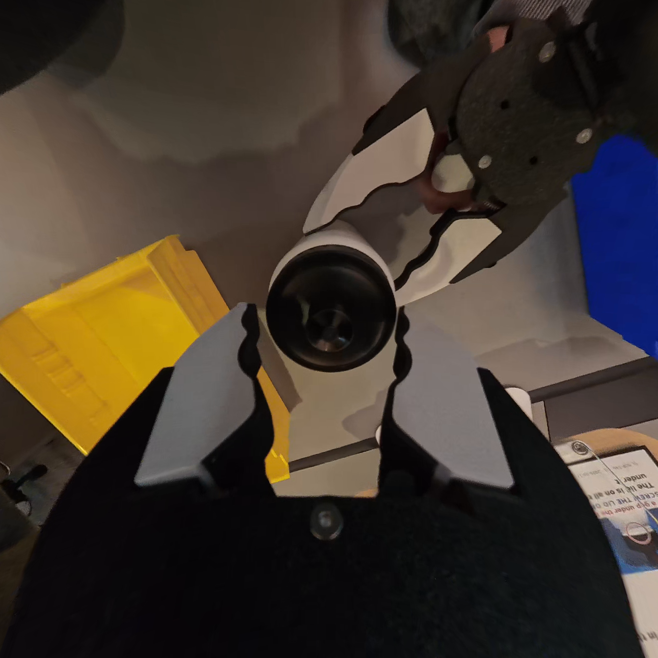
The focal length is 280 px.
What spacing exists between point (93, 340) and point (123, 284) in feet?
0.30

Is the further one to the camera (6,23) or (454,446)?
(6,23)

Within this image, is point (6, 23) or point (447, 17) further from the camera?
point (447, 17)

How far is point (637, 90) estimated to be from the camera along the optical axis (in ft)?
0.23

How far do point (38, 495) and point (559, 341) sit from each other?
2422 millimetres

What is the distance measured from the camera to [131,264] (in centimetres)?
28.1

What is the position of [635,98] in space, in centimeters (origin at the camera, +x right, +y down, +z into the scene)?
(7.9, -6.0, 7.1)

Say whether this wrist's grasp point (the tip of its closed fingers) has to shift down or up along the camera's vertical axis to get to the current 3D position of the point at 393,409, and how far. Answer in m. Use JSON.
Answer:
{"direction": "down", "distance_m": 0.032}

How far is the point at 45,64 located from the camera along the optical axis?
0.582ft

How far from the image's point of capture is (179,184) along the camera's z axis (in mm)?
298

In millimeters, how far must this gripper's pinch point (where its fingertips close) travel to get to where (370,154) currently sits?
88

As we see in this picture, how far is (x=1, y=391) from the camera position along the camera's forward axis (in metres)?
1.06

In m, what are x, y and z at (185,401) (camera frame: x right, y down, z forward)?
(-0.039, 0.020, 0.076)

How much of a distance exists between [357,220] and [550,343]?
0.30m

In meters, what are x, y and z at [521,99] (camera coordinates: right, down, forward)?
(0.089, -0.106, 0.127)

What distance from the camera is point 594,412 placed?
403 mm

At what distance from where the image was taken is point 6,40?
135 millimetres

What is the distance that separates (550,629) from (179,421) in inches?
3.08

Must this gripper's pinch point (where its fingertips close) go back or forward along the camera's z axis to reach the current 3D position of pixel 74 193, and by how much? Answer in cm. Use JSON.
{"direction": "forward", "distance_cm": 16.1}

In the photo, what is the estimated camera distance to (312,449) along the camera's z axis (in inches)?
17.70

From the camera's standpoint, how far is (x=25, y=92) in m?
0.27

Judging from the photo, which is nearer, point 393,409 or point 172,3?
point 393,409

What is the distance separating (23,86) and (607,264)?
0.60 metres

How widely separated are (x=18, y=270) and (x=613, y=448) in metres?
0.68

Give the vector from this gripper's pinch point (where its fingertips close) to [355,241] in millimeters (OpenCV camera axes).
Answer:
(14, -35, 0)

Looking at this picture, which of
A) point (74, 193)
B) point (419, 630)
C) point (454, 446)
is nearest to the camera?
point (419, 630)

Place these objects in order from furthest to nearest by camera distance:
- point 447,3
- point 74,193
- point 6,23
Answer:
1. point 74,193
2. point 447,3
3. point 6,23
